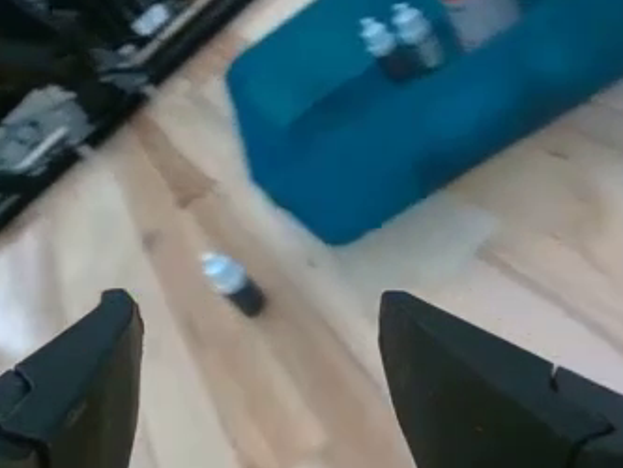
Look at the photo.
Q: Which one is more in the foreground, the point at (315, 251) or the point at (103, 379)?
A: point at (103, 379)
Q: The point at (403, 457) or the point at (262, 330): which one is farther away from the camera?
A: point at (262, 330)
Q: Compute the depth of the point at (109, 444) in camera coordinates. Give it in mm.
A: 80
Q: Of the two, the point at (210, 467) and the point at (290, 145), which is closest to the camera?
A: point at (210, 467)
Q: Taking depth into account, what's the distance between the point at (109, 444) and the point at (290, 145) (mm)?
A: 394
